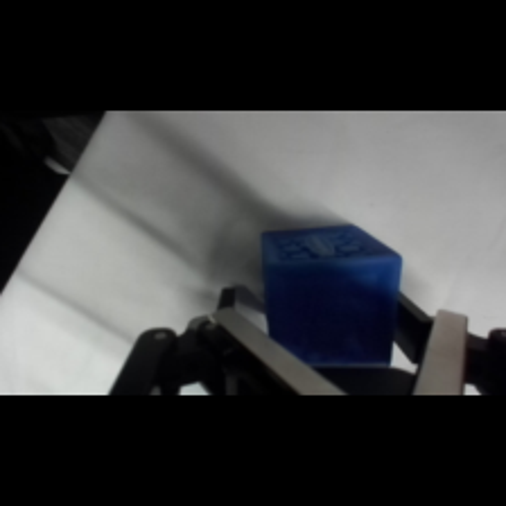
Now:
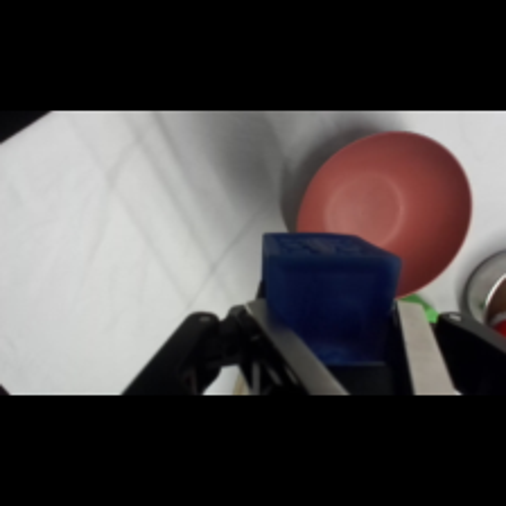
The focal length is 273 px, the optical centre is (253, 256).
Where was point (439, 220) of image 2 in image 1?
out of view
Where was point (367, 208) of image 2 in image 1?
out of view
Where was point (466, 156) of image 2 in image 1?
out of view
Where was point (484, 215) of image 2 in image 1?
out of view
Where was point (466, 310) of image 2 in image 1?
out of view
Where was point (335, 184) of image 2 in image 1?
out of view
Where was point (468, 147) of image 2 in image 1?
out of view
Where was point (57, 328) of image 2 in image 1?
out of view
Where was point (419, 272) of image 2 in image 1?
out of view
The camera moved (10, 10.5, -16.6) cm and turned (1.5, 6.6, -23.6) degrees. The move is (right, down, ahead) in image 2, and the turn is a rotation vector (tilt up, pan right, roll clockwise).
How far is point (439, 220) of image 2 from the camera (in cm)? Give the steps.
Same point in image 1: out of view, so can't triangulate
Depth ≈ 30.2 cm
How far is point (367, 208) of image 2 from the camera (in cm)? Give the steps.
Same point in image 1: out of view, so can't triangulate
Depth ≈ 33.0 cm
